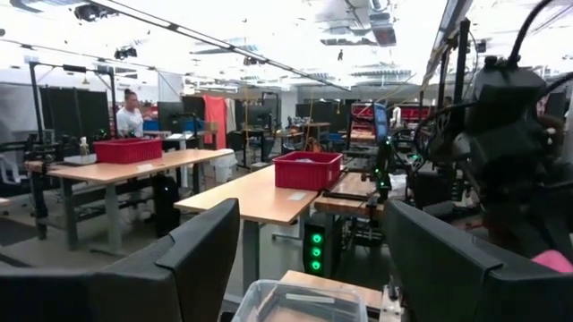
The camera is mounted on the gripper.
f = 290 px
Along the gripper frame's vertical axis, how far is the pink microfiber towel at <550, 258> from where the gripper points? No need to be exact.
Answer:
Down 10cm.
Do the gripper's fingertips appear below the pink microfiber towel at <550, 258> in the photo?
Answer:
No.
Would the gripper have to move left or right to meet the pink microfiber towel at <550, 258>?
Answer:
Right.
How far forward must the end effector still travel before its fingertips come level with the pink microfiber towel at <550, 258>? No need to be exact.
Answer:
10cm.
